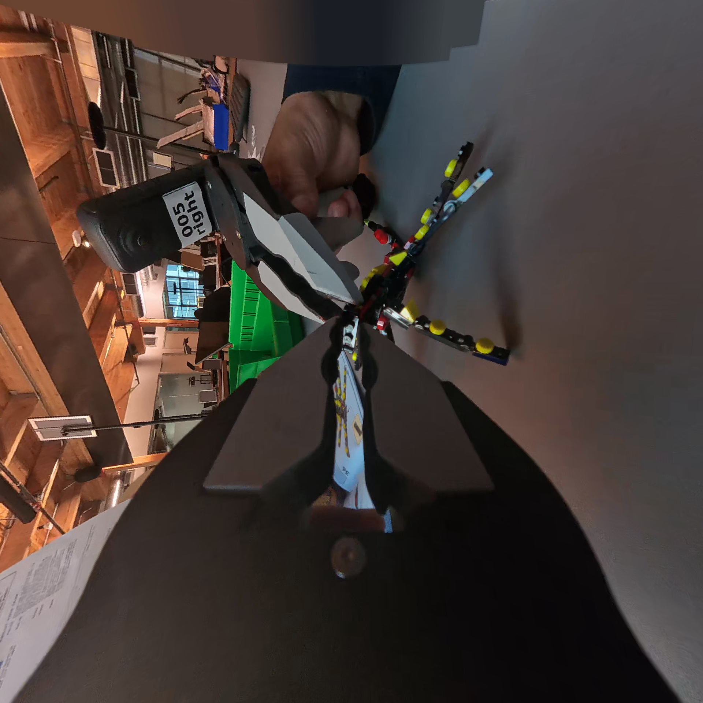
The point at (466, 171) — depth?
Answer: 6.6 inches.
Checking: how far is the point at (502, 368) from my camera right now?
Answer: 5.8 inches.
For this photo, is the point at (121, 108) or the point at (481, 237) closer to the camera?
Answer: The point at (481, 237).
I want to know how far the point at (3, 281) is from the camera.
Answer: 130.4 inches.
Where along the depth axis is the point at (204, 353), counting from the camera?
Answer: 36.8 inches.
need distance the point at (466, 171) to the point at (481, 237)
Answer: 1.6 inches.
